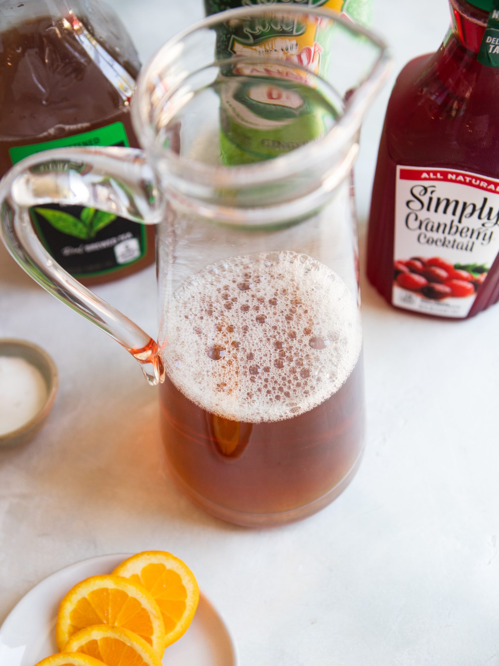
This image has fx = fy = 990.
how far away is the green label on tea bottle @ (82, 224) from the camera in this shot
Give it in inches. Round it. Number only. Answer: 29
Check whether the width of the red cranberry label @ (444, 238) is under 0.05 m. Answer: Nope.
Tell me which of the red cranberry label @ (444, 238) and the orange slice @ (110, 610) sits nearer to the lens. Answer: orange slice
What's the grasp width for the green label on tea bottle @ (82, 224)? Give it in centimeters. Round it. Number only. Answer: 11
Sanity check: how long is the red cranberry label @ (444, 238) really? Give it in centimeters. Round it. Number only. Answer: 10
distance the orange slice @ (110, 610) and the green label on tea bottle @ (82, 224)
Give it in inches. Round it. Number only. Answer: 11
